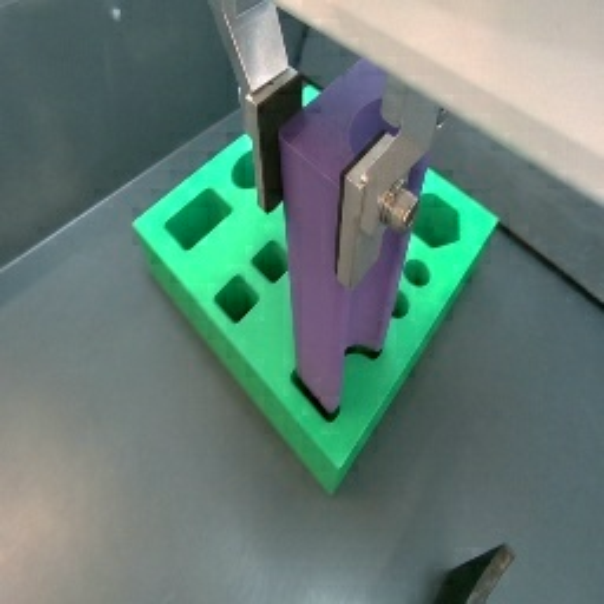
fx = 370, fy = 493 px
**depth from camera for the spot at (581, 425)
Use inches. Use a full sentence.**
Looking through the camera, the spot at (581, 425) is about 11.6 inches away.

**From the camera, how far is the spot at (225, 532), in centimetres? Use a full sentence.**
In this image, the depth of the spot at (225, 532) is roughly 25.3 centimetres.

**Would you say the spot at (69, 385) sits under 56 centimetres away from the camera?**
yes

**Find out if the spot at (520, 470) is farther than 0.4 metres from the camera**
no

